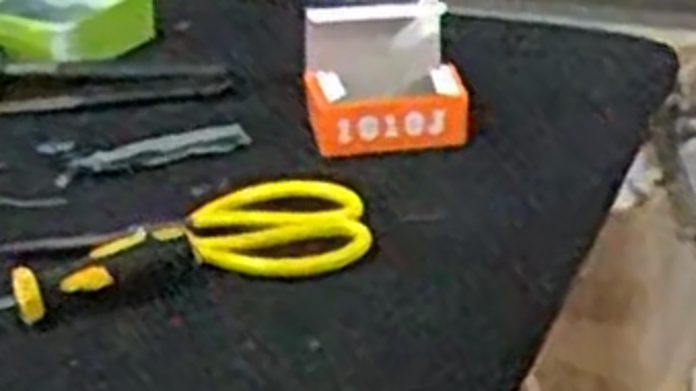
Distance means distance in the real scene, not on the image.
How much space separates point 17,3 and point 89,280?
46.5 cm

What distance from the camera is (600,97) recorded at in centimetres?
100.5

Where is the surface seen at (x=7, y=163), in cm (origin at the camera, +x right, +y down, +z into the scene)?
(-22.9, -2.2, 100.2)

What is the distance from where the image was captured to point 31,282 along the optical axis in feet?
2.66

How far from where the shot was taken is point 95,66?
43.52 inches

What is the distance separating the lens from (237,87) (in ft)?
3.60

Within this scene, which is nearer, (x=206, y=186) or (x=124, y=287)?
(x=124, y=287)

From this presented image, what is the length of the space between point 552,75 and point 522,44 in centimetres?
5.2

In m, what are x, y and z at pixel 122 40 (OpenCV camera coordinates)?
(-0.172, -0.119, 1.135)

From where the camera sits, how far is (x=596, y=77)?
1.01m

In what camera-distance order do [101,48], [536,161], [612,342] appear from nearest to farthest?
1. [536,161]
2. [101,48]
3. [612,342]

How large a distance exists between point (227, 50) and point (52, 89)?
142mm

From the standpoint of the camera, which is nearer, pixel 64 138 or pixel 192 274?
pixel 192 274

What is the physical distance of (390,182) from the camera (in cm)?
93.4

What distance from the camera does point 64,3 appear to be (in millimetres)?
1266

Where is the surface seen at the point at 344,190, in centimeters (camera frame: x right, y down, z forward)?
(-0.2, -0.3, 92.4)

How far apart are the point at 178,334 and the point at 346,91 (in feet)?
0.83

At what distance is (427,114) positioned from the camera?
38.55 inches

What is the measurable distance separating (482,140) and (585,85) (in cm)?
9.5

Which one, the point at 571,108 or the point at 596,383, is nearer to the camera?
the point at 571,108

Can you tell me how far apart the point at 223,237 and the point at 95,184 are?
5.26 inches

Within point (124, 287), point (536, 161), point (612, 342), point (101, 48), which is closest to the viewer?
point (124, 287)

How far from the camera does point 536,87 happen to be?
1.02 metres
